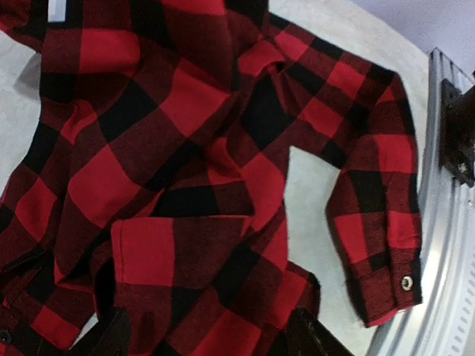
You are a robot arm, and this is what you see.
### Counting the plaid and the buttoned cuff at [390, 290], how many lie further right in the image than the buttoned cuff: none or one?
None

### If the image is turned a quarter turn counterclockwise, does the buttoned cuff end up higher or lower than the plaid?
Higher

